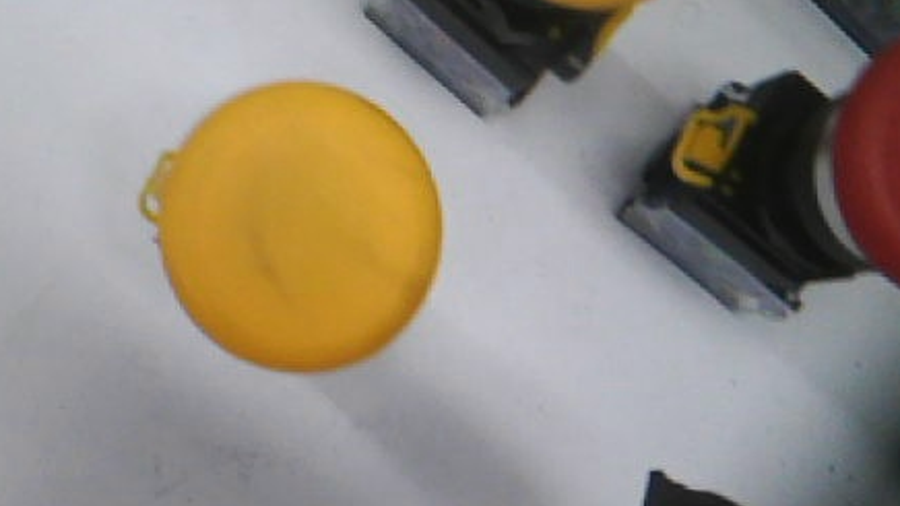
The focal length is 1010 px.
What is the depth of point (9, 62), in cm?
20.1
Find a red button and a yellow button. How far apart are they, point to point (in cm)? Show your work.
Red button: at (896, 153), depth ≈ 13.9 cm
Yellow button: at (296, 209), depth ≈ 13.3 cm
Gap in the image plane ≈ 8.2 cm
Depth gap = 13.9 - 13.3 = 0.6 cm
Straight-line distance = sqrt(gap in the image plane^2 + depth gap^2) = sqrt(8.2^2 + 0.6^2) = 8.2 cm
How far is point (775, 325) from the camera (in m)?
0.22
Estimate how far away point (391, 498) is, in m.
0.21
